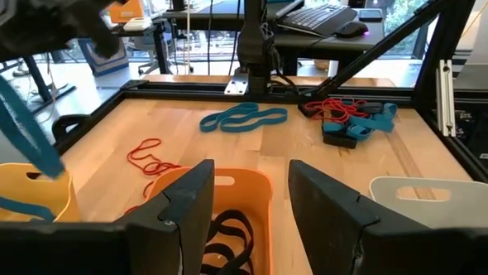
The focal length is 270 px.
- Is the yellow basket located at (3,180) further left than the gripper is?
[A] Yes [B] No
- [A]
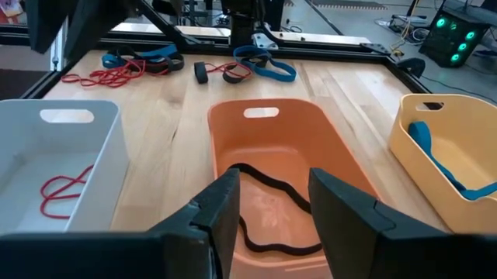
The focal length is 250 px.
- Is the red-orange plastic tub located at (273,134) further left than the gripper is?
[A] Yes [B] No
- [B]
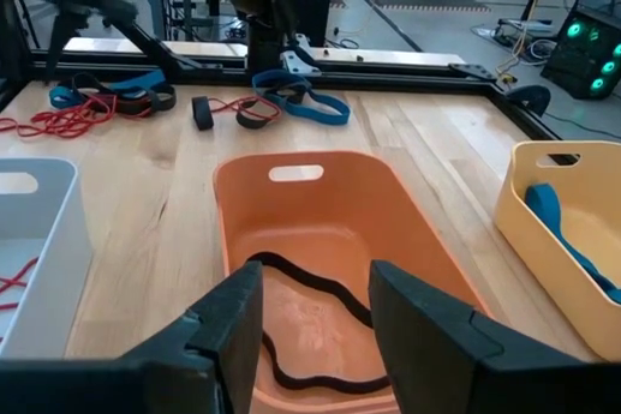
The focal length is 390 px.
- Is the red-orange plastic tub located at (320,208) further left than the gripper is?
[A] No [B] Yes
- [A]
